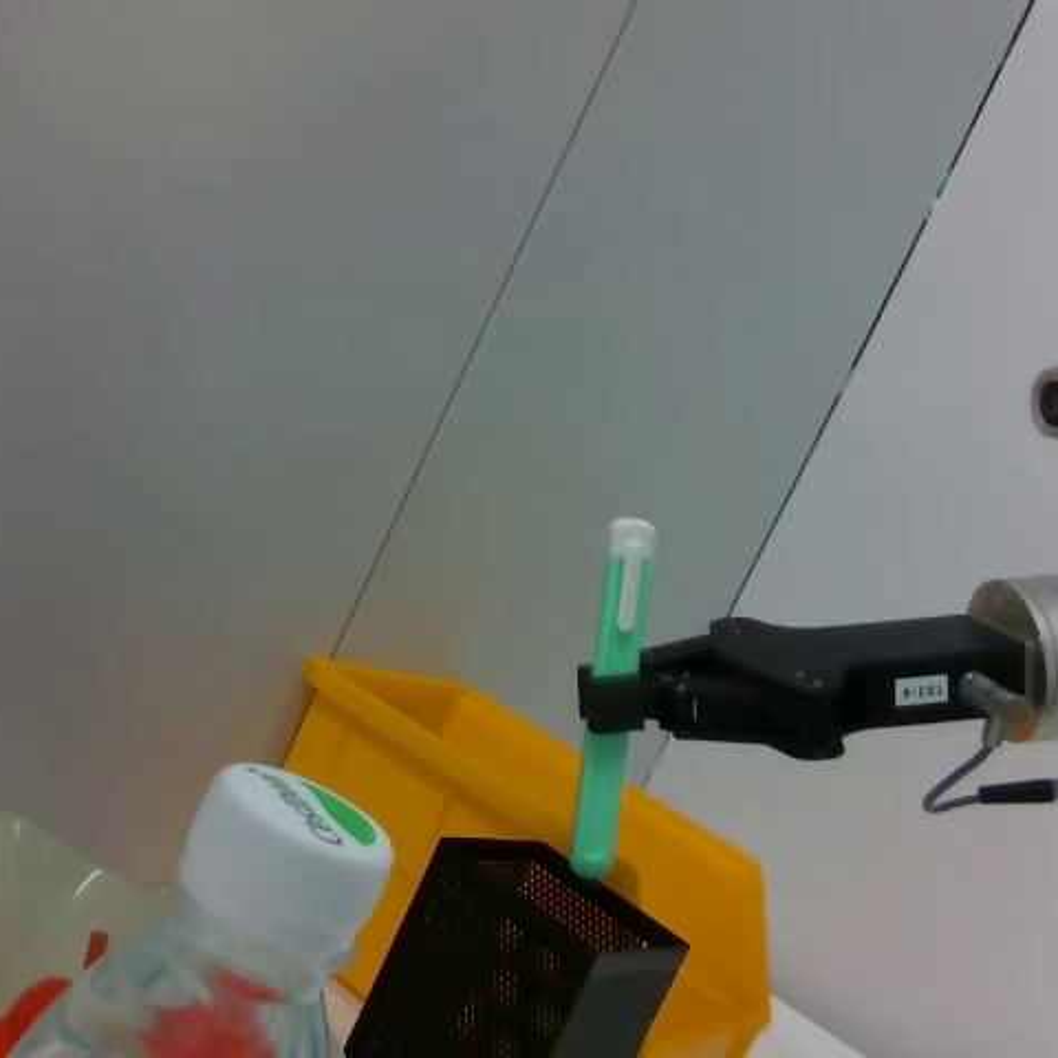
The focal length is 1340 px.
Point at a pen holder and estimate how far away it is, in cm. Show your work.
Pixel: (516, 959)
Opposite edges: (391, 947), (686, 947)
Apparent span = 686 - 391 = 295 px
Actual span: about 10.5 cm
Distance = focal length * actual span / apparent span = 1340 * 10.5 / 295 = 47.7 cm
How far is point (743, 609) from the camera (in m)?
0.947
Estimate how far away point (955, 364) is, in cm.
89.2
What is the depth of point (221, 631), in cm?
57.5
